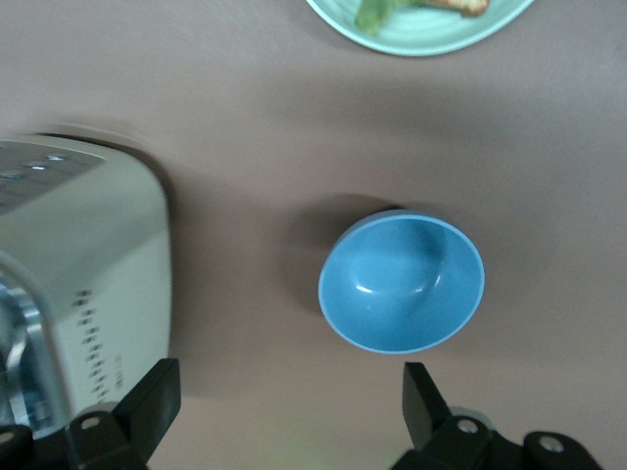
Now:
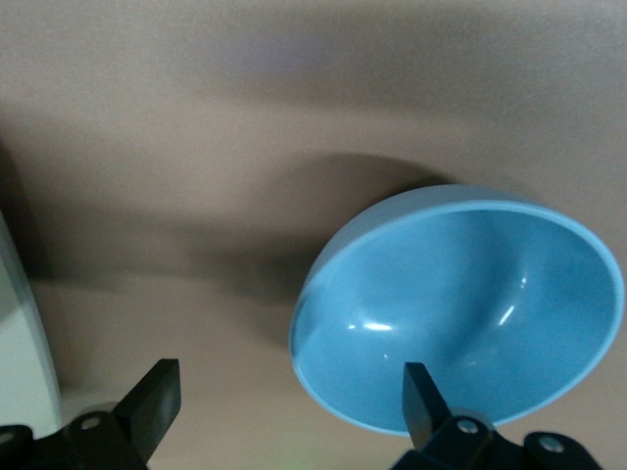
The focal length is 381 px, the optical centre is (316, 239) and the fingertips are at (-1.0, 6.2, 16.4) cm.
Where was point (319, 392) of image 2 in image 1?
[334, 322]
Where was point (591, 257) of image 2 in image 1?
[471, 255]
